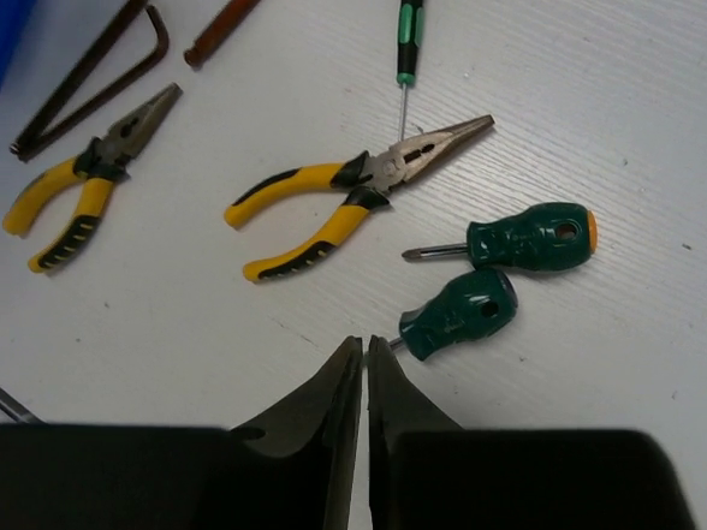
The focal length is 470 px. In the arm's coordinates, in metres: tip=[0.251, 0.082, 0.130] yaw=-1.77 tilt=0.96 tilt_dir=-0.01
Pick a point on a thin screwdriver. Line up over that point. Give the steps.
Thin screwdriver: at (407, 45)
Going straight down, the gripper lands at: (419, 336)
Gap right in the image ≈ -0.010 m
Gap up in the image ≈ 0.159 m
Image right, in the arm's axes = (cos(yaw), sin(yaw)) = (cos(-1.77), sin(-1.77)) = (-0.198, -0.980)
Image up, in the arm's axes = (-sin(yaw), cos(yaw)) = (0.980, -0.198)
Move = gap right × image right + gap up × image up = -0.010 × (-0.198, -0.980) + 0.159 × (0.980, -0.198) = (0.158, -0.022) m
New position = tip + move = (0.251, 0.082) + (0.158, -0.022) = (0.409, 0.060) m
Distance to move = √(0.158² + (-0.022)²) = 0.160 m
Already lined up (within 0.02 m)? 0.160 ≥ 0.02, so no
